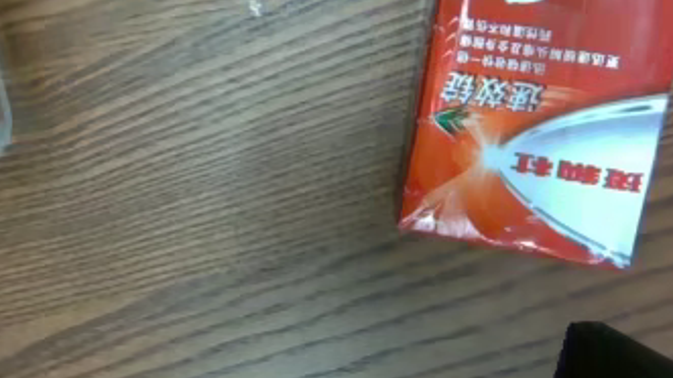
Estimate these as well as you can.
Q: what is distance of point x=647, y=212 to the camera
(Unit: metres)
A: 0.241 m
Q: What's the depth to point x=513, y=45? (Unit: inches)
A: 7.9 in
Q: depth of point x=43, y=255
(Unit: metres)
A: 0.248 m
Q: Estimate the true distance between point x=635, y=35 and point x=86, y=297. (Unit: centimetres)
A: 20.8 cm
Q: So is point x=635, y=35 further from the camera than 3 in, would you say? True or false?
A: true
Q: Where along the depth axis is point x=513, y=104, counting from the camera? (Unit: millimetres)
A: 204 mm
